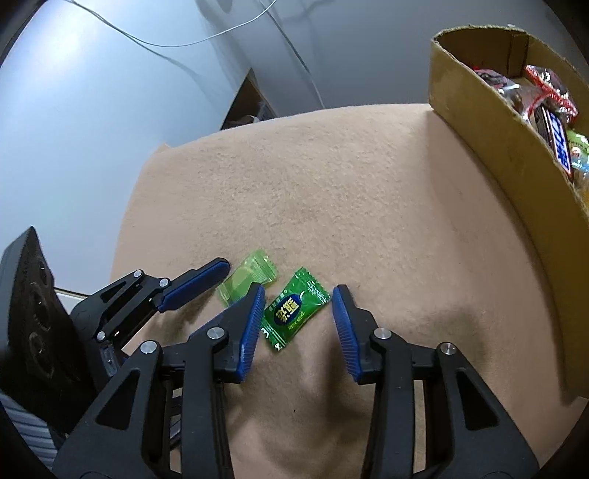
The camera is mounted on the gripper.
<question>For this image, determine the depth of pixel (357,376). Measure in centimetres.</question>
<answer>6.4 cm.</answer>
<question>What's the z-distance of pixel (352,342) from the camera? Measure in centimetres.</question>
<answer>7.6 cm.</answer>
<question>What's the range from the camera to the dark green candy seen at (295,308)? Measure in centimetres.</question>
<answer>12.8 cm.</answer>
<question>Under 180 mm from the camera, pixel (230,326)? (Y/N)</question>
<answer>Y.</answer>
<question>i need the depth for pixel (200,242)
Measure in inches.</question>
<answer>7.3 in.</answer>
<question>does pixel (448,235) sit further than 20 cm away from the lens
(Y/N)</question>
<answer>N.</answer>
